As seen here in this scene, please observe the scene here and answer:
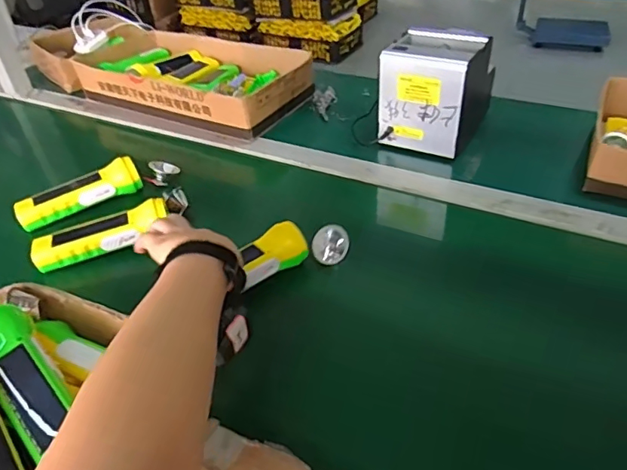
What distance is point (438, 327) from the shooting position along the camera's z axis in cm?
94.5

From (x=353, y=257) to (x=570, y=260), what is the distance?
0.413 meters

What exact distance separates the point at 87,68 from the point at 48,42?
0.772ft

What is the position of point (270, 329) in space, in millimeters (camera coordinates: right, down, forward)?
(-46, 101, 538)

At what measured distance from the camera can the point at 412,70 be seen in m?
0.682

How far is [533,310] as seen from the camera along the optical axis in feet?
2.710

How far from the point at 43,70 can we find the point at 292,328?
91.0cm

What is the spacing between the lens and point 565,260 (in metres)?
0.802

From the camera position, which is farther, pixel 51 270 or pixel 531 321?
pixel 531 321

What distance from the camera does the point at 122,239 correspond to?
24.01 inches

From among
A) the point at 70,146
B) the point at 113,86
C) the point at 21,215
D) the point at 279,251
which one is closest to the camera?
the point at 279,251

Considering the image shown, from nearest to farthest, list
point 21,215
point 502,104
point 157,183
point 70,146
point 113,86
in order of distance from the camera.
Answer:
1. point 21,215
2. point 157,183
3. point 502,104
4. point 113,86
5. point 70,146

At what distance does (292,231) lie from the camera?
1.866 ft

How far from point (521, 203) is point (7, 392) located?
58.5cm

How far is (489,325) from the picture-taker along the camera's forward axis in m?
0.881

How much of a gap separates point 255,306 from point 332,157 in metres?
0.296

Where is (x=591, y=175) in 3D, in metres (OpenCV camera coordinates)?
(0.353, -0.076, 0.637)

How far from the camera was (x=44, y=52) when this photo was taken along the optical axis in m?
1.082

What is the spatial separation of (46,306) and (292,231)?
25.7 centimetres

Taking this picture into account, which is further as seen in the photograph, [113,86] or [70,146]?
[70,146]

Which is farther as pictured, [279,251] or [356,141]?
[356,141]

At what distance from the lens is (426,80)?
2.233 feet

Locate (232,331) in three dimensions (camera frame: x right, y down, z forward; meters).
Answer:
(-0.067, 0.080, 0.415)
